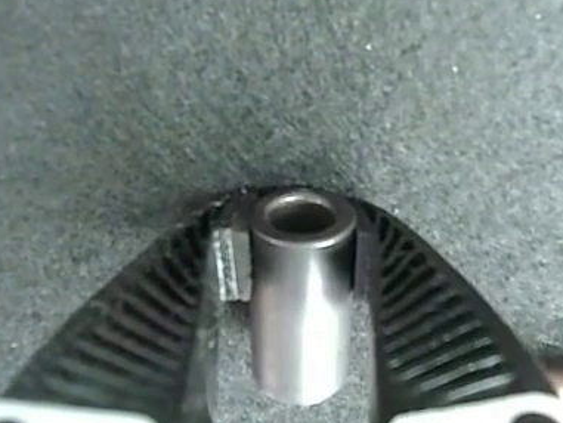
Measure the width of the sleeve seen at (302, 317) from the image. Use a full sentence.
The sleeve seen at (302, 317) is roughly 1.8 centimetres across.

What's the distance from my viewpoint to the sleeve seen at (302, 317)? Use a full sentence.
The distance from the camera to the sleeve seen at (302, 317) comes out to 11.8 centimetres.

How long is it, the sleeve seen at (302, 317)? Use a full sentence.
The actual length of the sleeve seen at (302, 317) is close to 4.1 centimetres.

